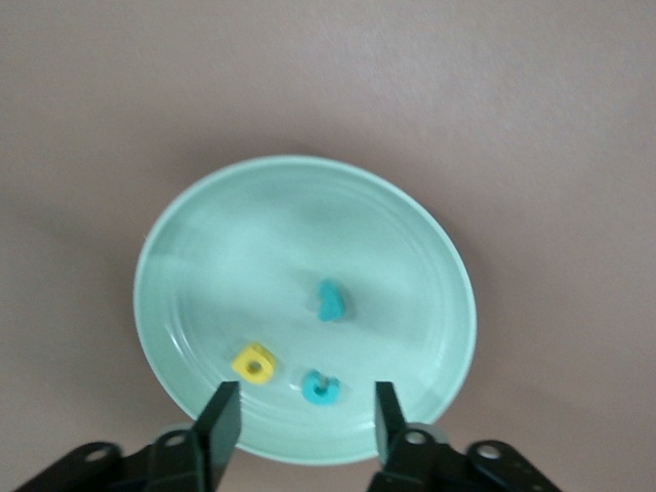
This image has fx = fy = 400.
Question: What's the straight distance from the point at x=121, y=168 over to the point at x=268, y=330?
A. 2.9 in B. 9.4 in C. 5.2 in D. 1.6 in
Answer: C

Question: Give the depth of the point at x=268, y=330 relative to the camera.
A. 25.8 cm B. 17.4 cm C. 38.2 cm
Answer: A

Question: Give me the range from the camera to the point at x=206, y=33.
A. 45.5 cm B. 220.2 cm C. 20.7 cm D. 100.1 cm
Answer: C

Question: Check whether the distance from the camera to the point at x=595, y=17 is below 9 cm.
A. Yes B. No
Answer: B

